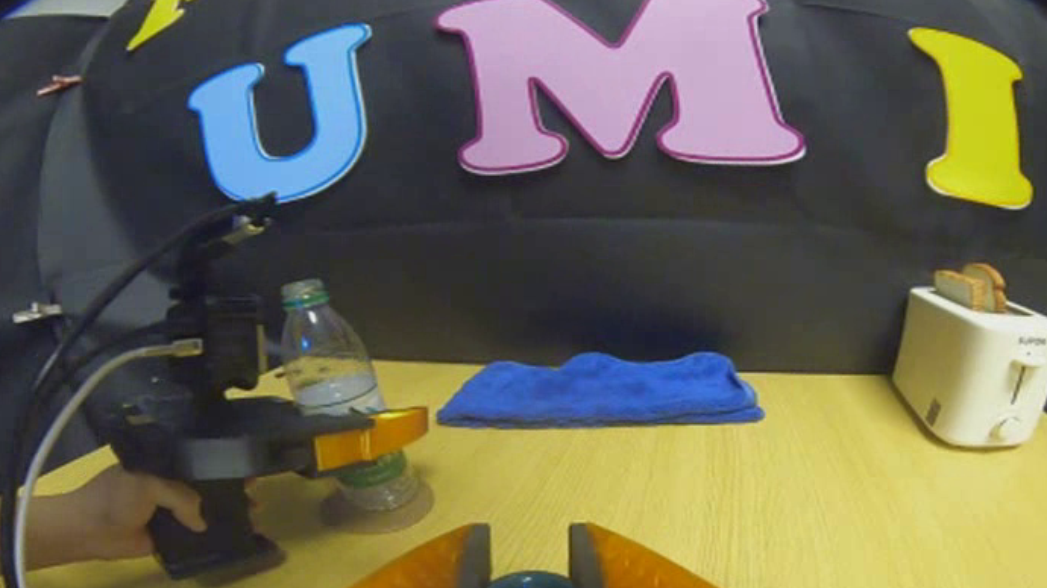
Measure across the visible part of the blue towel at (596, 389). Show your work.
Real span ≈ 35.6 cm
Opposite edges: (458, 391), (751, 388)
Span in the image = √((751 - 458)² + (391 - 388)²) = 293 px
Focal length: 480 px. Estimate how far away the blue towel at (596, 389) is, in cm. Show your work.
Distance = focal length × real span / span in the image = 480 × 35.6 / 293 = 58.3 cm
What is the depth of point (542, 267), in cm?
59.7
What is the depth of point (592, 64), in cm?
45.0
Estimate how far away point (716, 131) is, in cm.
45.1
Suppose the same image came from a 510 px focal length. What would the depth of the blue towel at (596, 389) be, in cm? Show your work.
Distance = focal length × real span / span in the image = 510 × 35.6 / 293 = 62.0 cm
